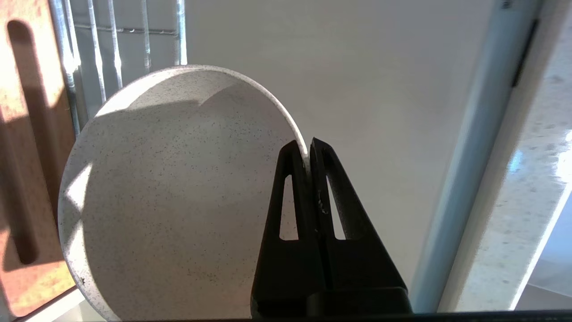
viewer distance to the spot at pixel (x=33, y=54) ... 5.1 inches
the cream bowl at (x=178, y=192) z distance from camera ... 7.0 inches
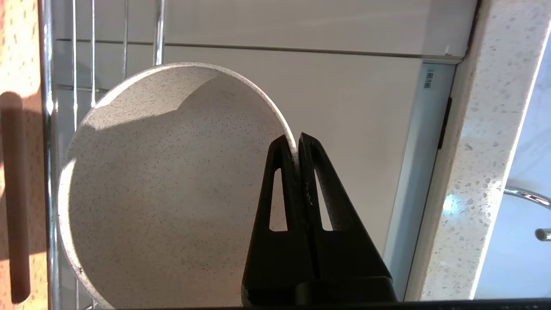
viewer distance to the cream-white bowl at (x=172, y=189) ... 6.9 inches
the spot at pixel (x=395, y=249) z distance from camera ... 12.5 inches
